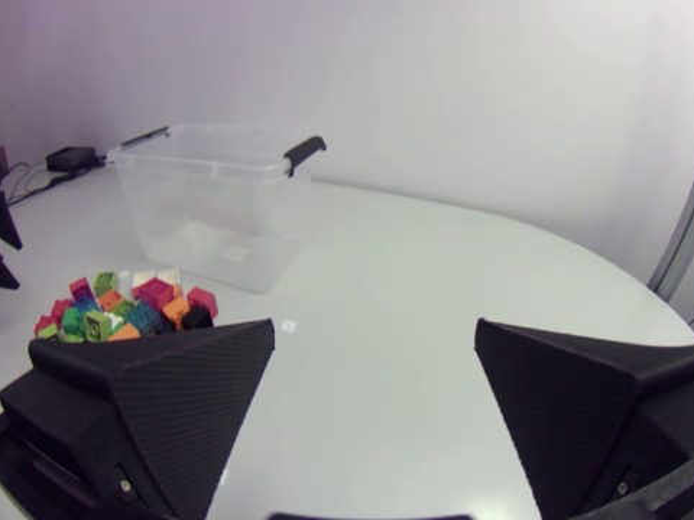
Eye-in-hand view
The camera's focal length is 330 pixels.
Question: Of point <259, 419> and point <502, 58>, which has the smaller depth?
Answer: point <259, 419>

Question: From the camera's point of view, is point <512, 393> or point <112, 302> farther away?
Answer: point <112, 302>

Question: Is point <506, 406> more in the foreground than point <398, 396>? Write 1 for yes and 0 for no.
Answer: 1

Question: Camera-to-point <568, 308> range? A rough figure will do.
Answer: 43 centimetres

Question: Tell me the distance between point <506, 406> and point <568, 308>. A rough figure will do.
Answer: 47 centimetres

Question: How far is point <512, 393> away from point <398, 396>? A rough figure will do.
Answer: 26 centimetres

